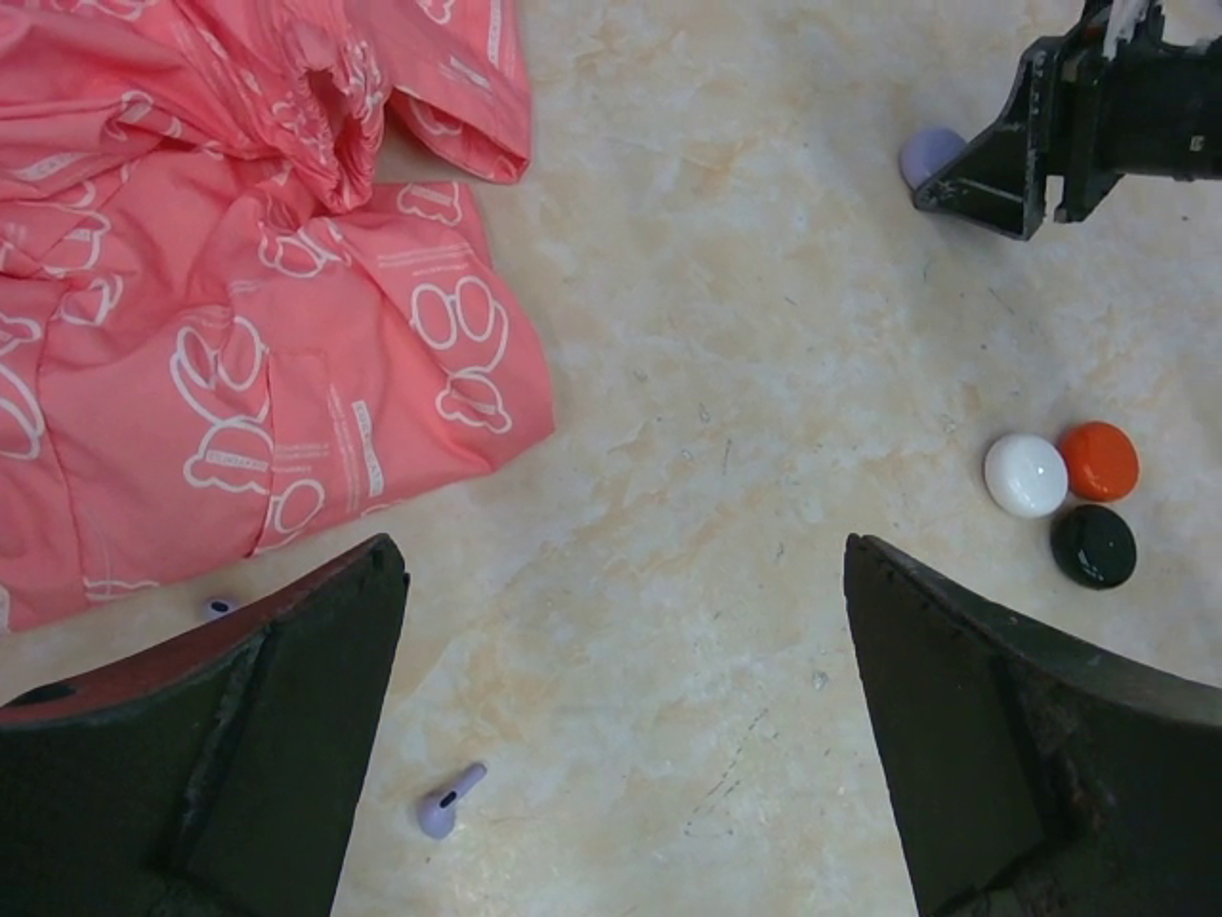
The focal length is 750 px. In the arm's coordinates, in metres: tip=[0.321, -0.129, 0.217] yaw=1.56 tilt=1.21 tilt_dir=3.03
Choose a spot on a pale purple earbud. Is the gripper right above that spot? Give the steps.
Pale purple earbud: pixel (434, 810)
Spot straight below the gripper: (511, 641)
Offset right in the picture ≈ -0.028 m
Offset up in the picture ≈ -0.068 m
Picture right, in the arm's axes = (cos(yaw), sin(yaw)) = (cos(1.56), sin(1.56)) = (0.011, 1.000)
Picture up, in the arm's axes = (-sin(yaw), cos(yaw)) = (-1.000, 0.011)
Move = offset right × picture right + offset up × picture up = -0.028 × (0.011, 1.000) + (-0.068) × (-1.000, 0.011) = (0.068, -0.029) m
New position = tip + move = (0.321, -0.129) + (0.068, -0.029) = (0.389, -0.158) m
Length of the move = √(0.068² + (-0.029)²) = 0.074 m
Lined up (within 0.02 m)? 0.074 ≥ 0.02, so no
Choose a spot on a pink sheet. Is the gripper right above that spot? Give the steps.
Pink sheet: pixel (260, 344)
Spot straight below the gripper: (511, 641)
Offset right in the picture ≈ -0.102 m
Offset up in the picture ≈ 0.091 m
Picture right, in the arm's axes = (cos(yaw), sin(yaw)) = (cos(1.56), sin(1.56)) = (0.011, 1.000)
Picture up, in the arm's axes = (-sin(yaw), cos(yaw)) = (-1.000, 0.011)
Move = offset right × picture right + offset up × picture up = -0.102 × (0.011, 1.000) + 0.091 × (-1.000, 0.011) = (-0.092, -0.101) m
New position = tip + move = (0.321, -0.129) + (-0.092, -0.101) = (0.229, -0.230) m
Length of the move = √((-0.092)² + (-0.101)²) = 0.137 m
Lined up (within 0.02 m)? 0.137 ≥ 0.02, so no
